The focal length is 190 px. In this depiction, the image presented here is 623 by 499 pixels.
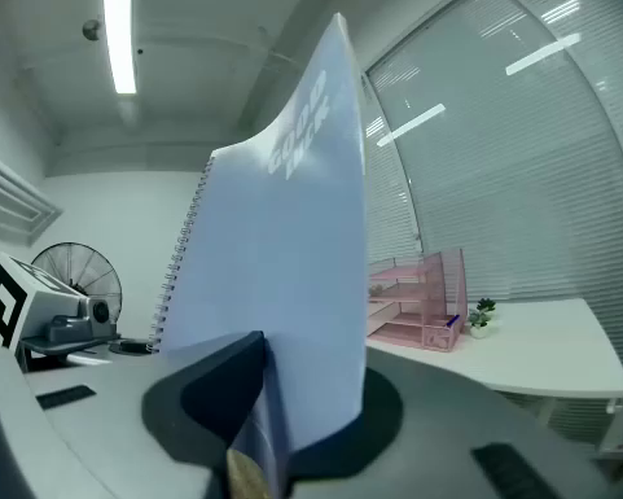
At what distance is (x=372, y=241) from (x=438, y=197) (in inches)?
20.03

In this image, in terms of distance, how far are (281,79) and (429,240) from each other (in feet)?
8.209

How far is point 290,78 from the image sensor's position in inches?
71.33

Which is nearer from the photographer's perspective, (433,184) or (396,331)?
(396,331)

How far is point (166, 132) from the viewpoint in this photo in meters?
2.131

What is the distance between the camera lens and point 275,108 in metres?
2.170

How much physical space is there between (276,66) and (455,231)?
2420 mm

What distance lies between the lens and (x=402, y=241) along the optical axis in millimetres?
1159

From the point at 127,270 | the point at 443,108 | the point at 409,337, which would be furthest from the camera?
the point at 127,270

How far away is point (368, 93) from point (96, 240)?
10.589 ft

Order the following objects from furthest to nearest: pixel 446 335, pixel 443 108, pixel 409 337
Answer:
pixel 443 108, pixel 409 337, pixel 446 335

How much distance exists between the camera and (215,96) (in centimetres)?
205.2

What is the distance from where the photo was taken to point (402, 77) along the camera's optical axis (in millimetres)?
940

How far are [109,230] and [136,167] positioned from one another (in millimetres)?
934

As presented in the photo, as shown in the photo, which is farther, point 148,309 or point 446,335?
point 148,309

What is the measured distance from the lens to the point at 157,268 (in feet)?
6.229

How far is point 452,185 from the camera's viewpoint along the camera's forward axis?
880 millimetres

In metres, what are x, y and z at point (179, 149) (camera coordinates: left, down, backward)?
(1.883, -1.460, -2.224)

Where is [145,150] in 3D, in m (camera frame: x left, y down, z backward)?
(2.296, -1.395, -1.952)

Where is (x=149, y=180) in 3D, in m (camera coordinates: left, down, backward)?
(2.125, -0.911, -1.960)

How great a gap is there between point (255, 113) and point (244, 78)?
75.3 centimetres

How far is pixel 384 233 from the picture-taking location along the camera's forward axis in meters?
1.258

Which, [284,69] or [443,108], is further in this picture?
[284,69]
